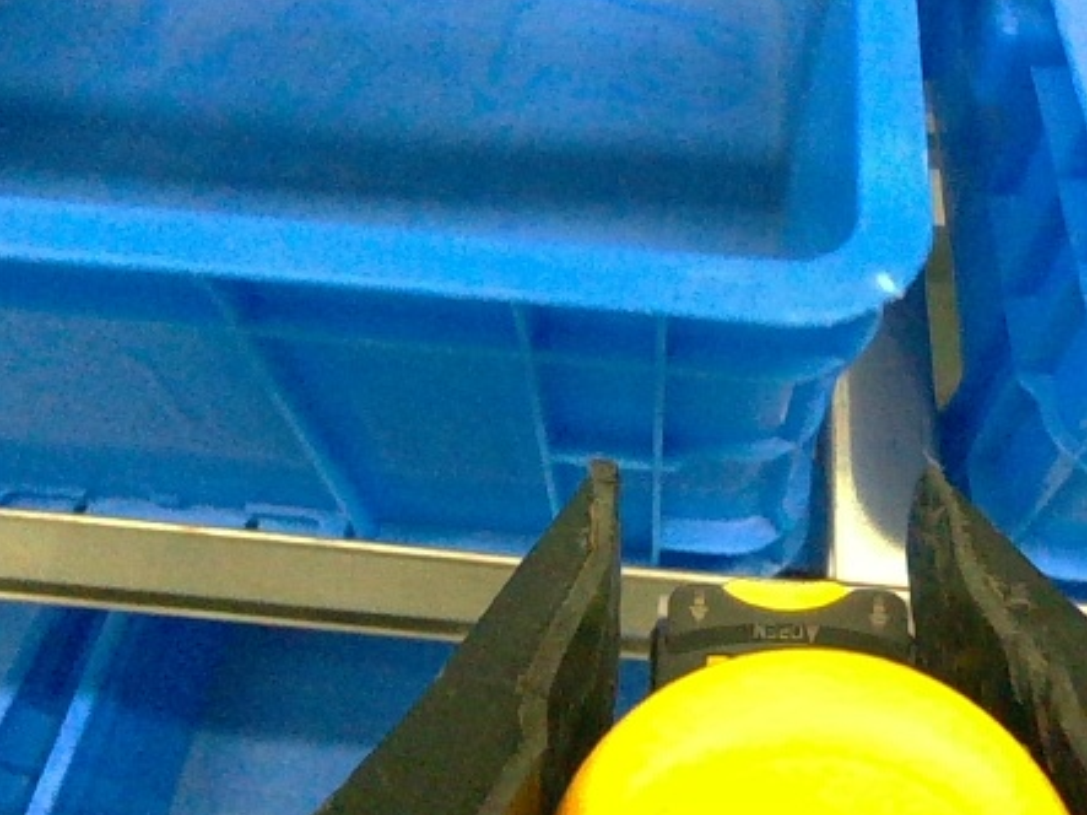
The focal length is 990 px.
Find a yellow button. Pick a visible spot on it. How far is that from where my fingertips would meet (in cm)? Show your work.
Where the fingertips would meet: at (766, 502), depth ≈ 10.1 cm
Yellow button: at (806, 764), depth ≈ 6.6 cm
Ahead = object depth - fingertip depth = 6.6 - 10.1 = -3.5 cm
Right of the fingertips ≈ 0.0 cm
Down from the fingertips ≈ 1.0 cm
Total distance = √(ahead² + right² + down²) = √((-3.5)² + 0.0² + 1.0²) = 3.6 cm
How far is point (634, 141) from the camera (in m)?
0.446
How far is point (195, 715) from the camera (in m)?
0.746
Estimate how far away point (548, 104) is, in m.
0.459
